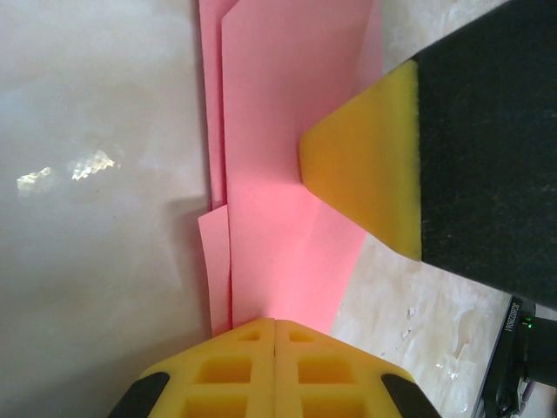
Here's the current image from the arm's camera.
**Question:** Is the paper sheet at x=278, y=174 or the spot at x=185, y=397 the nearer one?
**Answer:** the spot at x=185, y=397

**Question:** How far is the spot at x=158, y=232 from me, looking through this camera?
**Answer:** 7.6 cm

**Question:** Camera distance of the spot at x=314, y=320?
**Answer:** 11.5 cm

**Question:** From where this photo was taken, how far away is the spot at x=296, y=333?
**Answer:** 8.2 cm

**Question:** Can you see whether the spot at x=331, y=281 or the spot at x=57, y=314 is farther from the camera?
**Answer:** the spot at x=331, y=281

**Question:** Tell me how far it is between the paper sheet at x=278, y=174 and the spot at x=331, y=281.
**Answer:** 4.6 cm

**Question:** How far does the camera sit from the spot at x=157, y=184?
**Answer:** 7.5 cm

